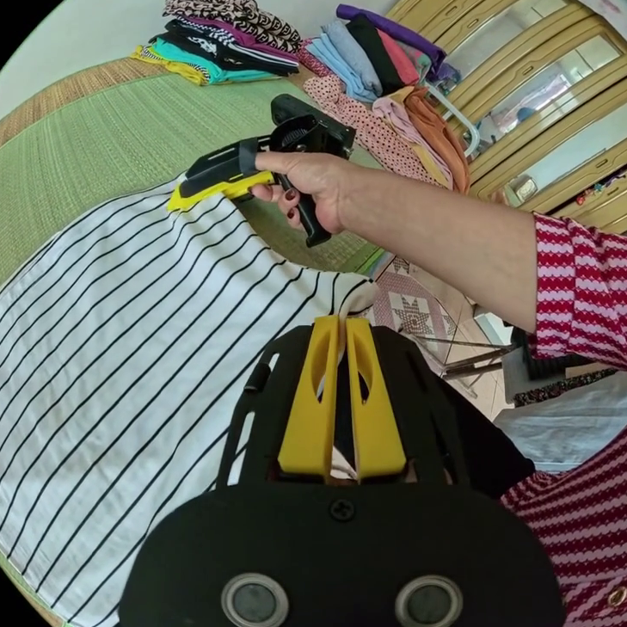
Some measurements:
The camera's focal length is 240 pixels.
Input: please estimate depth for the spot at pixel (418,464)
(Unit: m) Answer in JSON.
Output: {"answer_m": 0.056}
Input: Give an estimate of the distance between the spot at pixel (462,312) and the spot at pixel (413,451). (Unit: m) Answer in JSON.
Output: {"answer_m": 1.731}
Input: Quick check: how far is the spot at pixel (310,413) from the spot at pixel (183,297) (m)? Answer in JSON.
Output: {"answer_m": 0.228}
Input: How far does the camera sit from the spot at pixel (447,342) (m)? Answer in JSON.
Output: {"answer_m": 1.261}
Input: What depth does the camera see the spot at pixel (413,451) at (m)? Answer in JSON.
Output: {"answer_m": 0.059}
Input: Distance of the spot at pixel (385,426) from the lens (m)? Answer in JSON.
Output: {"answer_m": 0.068}
